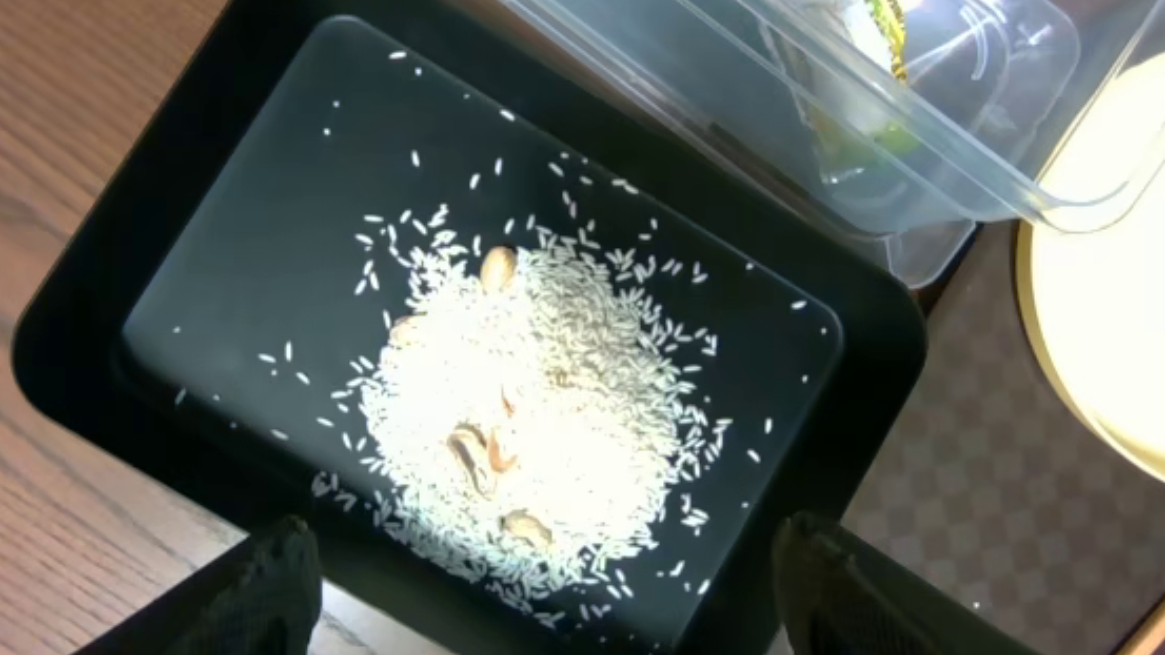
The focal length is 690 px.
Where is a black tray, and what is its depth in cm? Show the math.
Location: (207, 272)
Opposite edges: (335, 580), (619, 115)
Size in the image = sqrt((619 - 335)^2 + (580 - 115)^2) = 545 px
True size: about 19.4 cm
Depth = focal length * true size / size in the image = 690 * 19.4 / 545 = 24.6 cm
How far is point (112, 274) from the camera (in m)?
0.24
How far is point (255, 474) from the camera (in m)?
0.26
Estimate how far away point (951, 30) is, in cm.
28.5
